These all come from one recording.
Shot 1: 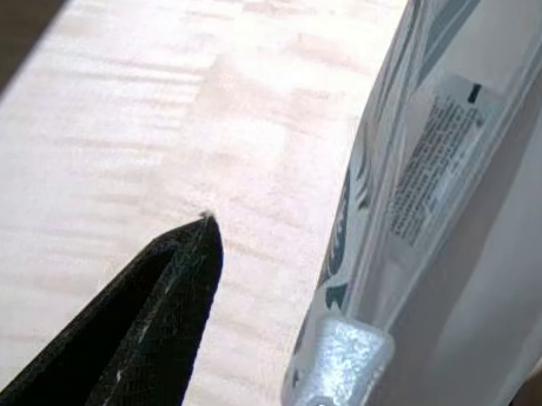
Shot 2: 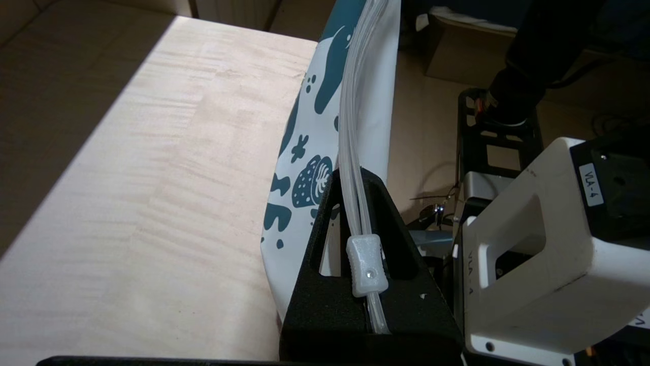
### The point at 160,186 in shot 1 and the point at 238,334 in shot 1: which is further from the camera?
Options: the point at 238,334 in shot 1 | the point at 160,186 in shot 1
the point at 160,186 in shot 1

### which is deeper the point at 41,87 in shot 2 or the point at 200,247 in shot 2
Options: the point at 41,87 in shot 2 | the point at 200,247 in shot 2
the point at 41,87 in shot 2

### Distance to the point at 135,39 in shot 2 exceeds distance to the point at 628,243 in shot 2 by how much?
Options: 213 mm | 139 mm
139 mm

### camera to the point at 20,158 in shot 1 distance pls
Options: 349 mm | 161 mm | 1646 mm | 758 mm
349 mm

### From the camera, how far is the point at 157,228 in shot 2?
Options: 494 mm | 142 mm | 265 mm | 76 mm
265 mm

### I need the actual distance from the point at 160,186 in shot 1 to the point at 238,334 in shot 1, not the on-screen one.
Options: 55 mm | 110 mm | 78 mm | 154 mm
78 mm

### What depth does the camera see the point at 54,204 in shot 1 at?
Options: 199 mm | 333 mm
333 mm

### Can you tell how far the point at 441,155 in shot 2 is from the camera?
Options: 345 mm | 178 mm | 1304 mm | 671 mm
1304 mm

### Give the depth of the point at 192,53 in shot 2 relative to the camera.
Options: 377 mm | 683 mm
377 mm

